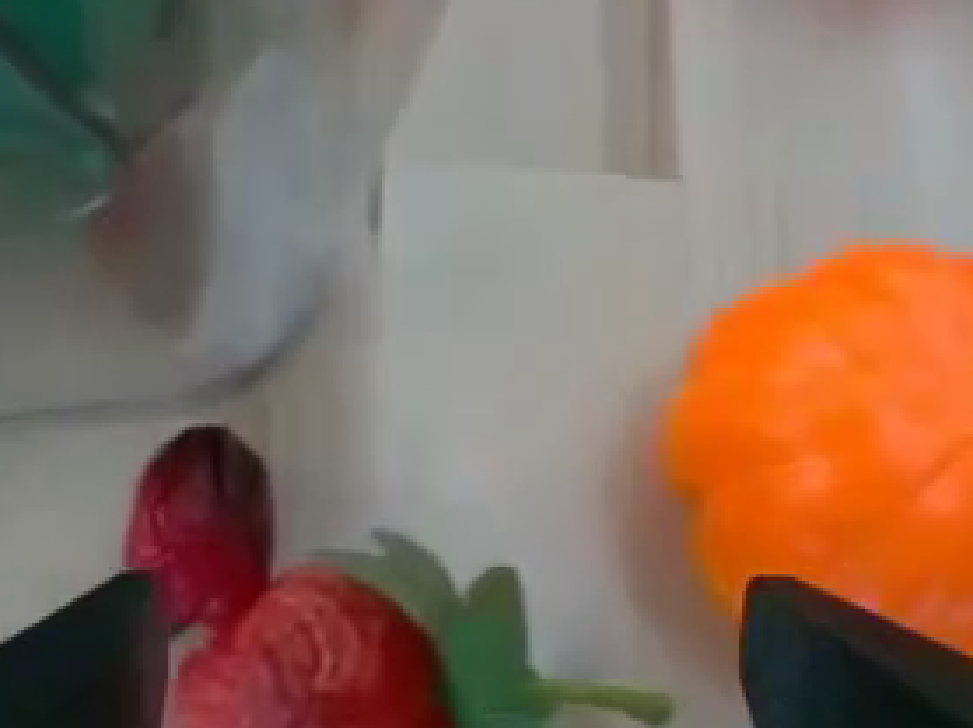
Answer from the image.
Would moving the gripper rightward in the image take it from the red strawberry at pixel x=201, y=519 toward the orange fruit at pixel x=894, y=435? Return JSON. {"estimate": "yes"}
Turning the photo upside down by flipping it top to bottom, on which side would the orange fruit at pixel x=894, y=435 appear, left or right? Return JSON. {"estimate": "right"}
